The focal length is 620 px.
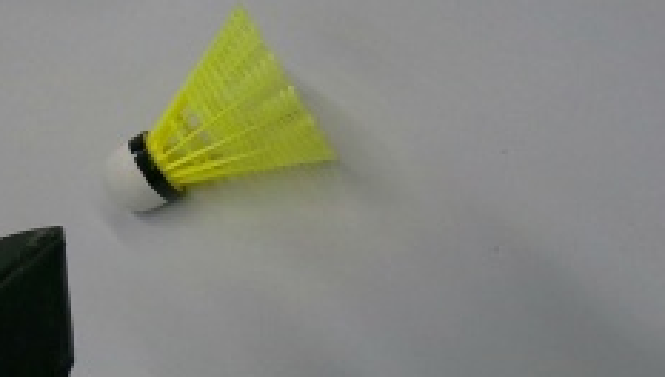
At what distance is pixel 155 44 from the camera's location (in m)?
0.294

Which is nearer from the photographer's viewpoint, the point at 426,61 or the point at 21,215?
the point at 21,215

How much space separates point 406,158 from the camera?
0.795ft

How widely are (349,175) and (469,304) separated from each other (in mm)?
67

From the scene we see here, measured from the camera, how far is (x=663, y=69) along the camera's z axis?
0.861 feet

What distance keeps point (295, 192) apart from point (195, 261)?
0.045 meters

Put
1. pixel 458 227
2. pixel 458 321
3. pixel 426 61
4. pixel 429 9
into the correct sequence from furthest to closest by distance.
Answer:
pixel 429 9
pixel 426 61
pixel 458 227
pixel 458 321

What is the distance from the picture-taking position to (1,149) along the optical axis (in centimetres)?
25.9

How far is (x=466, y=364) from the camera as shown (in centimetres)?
19.1

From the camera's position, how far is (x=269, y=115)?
0.680 feet

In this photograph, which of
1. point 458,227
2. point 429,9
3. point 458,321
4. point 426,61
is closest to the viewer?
point 458,321

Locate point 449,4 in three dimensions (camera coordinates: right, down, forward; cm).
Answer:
(5.6, -8.8, 29.9)

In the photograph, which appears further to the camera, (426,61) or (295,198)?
(426,61)

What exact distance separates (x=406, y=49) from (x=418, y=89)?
0.026m

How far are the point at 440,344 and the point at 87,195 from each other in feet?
0.480

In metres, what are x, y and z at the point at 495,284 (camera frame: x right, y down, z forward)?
(0.054, 0.032, 0.207)

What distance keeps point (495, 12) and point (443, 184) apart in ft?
0.345

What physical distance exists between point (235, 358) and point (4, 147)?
0.146 metres

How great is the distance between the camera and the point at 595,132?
0.244 metres

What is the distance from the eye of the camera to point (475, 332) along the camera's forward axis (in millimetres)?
197

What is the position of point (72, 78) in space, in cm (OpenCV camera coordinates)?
(-12.0, -5.1, 28.4)

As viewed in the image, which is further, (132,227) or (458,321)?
(132,227)

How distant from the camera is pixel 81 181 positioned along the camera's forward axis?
0.246 m
